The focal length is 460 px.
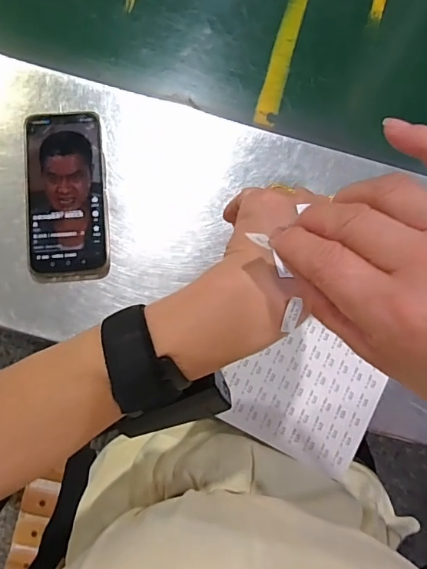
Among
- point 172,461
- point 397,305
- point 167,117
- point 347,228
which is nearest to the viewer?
point 397,305

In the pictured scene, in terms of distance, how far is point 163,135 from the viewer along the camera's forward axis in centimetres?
47.9

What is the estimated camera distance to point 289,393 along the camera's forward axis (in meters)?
0.443

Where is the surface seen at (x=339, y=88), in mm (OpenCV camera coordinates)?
(143, -222, 515)

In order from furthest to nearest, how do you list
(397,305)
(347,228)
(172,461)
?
(172,461)
(347,228)
(397,305)

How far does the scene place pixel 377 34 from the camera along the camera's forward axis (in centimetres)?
53.1

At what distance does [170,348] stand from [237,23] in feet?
1.444

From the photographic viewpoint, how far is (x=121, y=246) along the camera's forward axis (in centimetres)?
45.2

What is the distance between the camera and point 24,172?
0.446m

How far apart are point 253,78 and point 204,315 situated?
373 mm

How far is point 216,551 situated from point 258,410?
0.617ft

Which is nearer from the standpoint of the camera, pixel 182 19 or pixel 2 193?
pixel 2 193

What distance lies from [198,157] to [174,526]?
0.348 m

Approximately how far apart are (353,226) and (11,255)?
36.0cm

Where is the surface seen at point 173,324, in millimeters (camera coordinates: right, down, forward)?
(-21, 21, 241)

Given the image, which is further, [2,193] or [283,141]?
[283,141]

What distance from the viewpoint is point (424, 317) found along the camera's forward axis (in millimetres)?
163

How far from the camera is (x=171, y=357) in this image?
0.238 metres

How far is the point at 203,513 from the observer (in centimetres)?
29.2

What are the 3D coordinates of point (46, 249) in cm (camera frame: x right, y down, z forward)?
(-16.1, -3.3, 43.6)

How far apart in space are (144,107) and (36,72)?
0.112m

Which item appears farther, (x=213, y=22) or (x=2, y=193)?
(x=213, y=22)

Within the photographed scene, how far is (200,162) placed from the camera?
0.481m
